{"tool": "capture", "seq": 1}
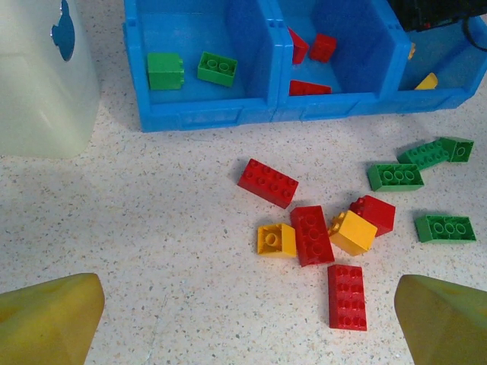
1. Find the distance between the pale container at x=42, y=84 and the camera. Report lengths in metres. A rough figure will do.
0.23
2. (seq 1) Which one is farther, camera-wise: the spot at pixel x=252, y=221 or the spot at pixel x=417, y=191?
spot at pixel x=417, y=191
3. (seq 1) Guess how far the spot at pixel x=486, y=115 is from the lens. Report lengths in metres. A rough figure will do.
0.49
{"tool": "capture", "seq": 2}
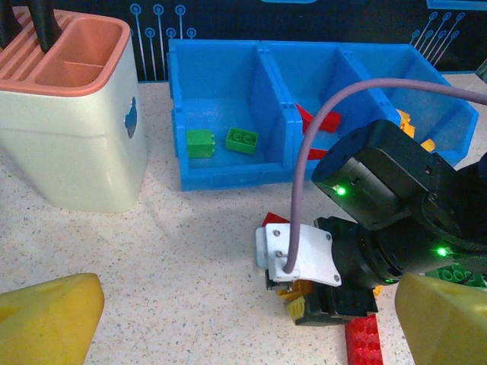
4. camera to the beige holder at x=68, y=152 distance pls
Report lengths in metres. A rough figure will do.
0.30
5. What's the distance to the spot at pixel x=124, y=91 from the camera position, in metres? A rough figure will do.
0.31
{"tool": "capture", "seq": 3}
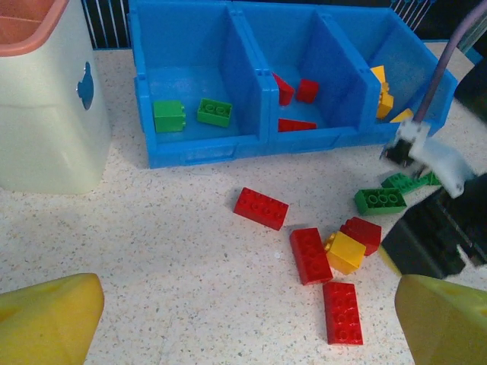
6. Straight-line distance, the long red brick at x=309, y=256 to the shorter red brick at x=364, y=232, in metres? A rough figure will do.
0.08
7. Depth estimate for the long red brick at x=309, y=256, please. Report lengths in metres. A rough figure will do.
0.35
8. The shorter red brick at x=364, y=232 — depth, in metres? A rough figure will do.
0.37
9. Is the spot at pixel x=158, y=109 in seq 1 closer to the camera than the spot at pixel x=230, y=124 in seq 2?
Yes
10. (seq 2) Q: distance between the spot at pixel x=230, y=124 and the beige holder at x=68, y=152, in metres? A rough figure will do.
0.29
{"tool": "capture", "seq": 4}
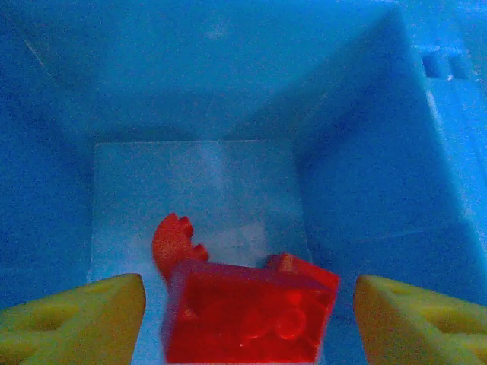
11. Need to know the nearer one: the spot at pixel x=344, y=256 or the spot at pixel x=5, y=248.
spot at pixel x=5, y=248
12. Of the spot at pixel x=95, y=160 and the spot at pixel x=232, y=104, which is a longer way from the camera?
spot at pixel x=95, y=160
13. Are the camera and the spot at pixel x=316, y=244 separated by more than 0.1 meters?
Yes
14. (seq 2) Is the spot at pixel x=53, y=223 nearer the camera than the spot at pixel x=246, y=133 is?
Yes
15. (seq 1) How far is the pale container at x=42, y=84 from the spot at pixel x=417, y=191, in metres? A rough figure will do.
0.44
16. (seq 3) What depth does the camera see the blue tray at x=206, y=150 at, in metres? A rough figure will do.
0.37
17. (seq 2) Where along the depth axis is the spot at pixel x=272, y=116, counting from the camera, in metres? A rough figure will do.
0.43
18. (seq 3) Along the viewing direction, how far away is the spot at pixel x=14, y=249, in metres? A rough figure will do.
0.32
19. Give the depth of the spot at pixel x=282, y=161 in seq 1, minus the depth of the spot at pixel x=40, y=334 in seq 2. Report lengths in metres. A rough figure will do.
0.31
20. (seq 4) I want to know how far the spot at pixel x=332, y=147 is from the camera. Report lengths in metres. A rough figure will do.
0.15
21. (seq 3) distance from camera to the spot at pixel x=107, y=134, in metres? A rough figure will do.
0.39
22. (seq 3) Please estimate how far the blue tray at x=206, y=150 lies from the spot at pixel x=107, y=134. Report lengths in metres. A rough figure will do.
0.14
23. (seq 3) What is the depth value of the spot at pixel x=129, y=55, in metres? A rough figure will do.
0.52
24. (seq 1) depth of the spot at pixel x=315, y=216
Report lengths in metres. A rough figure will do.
0.33
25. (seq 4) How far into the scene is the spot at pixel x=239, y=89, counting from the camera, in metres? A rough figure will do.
0.14
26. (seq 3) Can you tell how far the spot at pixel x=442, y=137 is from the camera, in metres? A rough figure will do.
0.54
